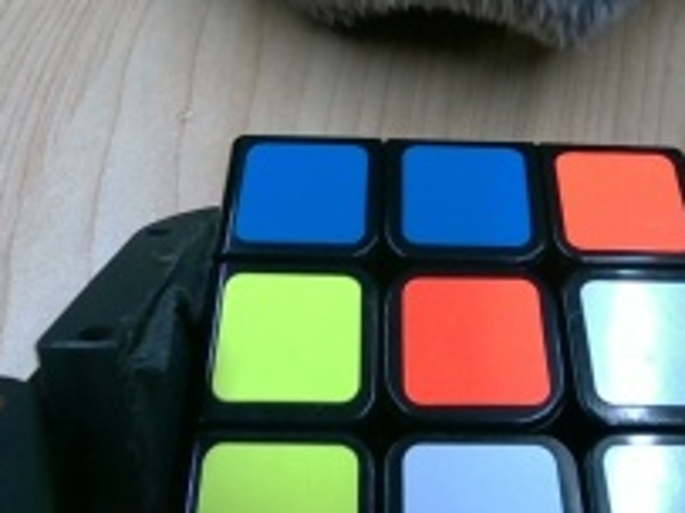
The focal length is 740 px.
The spot at (217,430) is how far from the camera (millimeters)? A rough figure will do. Don't use digits. seventy-seven millimetres
Which one is more distant from the lens: the spot at (666,214) or the spot at (582,507)? the spot at (666,214)
farther from camera: the spot at (308,420) or the spot at (59,197)? the spot at (59,197)
Say the depth of the puzzle cube at pixel (474,383). Answer in millimeters. A rough figure will do. Don't use digits. seventy-nine millimetres
How far from the camera would you say the spot at (379,129) is (millimeters)? A rough figure will do. Don't use digits. one hundred sixty-eight millimetres
Need depth of the spot at (92,96) from the camera. Answer in millimeters. A rough figure will do. Don't use digits. one hundred seventy-six millimetres
